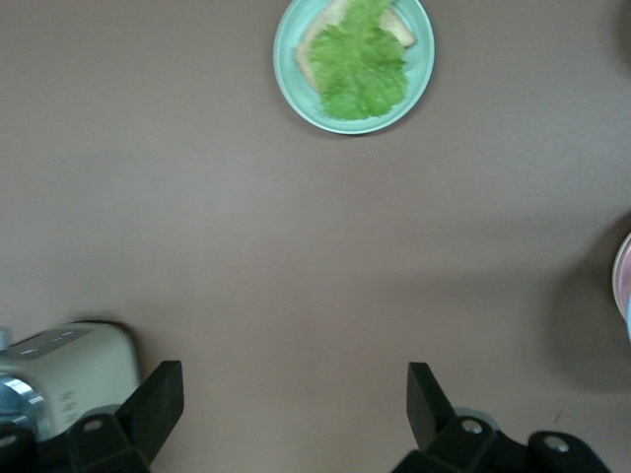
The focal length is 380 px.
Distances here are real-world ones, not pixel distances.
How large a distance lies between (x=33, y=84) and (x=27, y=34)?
67 millimetres

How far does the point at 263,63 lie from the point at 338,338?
39.4 centimetres

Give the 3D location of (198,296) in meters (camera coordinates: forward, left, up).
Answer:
(0.558, 0.175, -0.081)

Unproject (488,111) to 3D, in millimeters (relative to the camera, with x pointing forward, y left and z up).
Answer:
(495, -221, 168)

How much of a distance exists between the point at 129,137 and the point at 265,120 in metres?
0.200

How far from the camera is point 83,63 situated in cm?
53.9

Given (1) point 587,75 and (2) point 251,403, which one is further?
(2) point 251,403

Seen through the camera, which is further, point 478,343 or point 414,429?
point 478,343

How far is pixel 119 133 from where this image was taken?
1.786 feet

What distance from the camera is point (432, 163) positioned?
1.667ft

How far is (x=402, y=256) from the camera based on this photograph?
1.718ft

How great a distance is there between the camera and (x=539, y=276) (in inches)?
20.05

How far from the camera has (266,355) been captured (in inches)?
21.90

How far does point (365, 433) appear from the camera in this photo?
554mm

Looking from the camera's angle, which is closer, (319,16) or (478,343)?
(319,16)

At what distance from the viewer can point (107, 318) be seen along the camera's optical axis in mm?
576

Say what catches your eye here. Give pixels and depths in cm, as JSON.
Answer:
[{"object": "toaster", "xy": [53, 370], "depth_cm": 43.6}]

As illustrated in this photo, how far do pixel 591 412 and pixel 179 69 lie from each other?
2.425 ft
